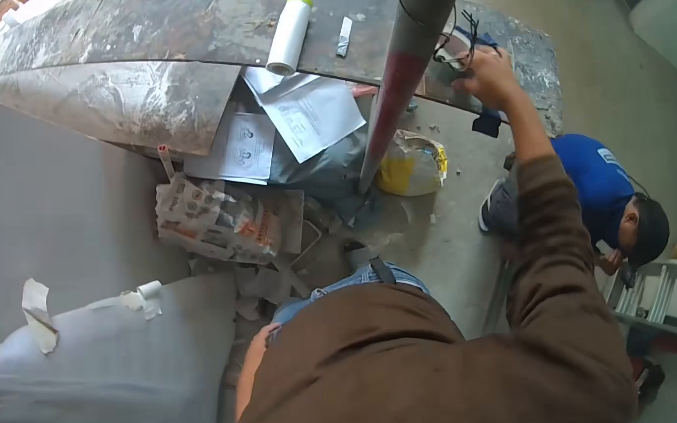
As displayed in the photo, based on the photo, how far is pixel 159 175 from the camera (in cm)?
101.3

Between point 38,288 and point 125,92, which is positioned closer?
point 38,288

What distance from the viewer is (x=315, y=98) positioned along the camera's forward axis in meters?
0.936

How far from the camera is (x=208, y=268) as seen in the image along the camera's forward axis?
4.758ft

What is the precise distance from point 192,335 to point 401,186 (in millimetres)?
990

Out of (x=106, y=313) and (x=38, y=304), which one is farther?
(x=106, y=313)

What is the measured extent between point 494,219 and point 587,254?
0.798 meters

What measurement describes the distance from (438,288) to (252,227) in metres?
0.896

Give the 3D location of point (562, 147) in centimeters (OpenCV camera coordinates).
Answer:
(71.5, -19.3, 76.1)

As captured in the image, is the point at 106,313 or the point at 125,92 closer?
the point at 106,313

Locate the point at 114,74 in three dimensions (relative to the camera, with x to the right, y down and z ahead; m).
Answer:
(-0.818, -0.509, 0.818)

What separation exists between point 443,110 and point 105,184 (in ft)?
4.570

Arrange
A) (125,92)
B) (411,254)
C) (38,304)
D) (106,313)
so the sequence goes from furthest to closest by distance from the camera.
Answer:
(411,254) > (125,92) > (106,313) > (38,304)

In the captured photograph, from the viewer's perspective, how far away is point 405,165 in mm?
1124

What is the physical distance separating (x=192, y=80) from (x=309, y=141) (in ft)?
1.399

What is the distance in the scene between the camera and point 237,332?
1.288 meters

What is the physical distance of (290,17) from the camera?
499 mm

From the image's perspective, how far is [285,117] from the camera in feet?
2.927

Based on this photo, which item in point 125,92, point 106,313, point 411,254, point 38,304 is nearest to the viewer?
point 38,304

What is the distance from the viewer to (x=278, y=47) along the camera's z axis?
50.0 cm

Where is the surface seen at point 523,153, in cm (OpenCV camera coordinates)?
(26.2, -7.8, 36.7)

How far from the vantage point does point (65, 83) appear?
78.4 centimetres

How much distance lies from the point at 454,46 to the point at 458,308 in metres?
1.204
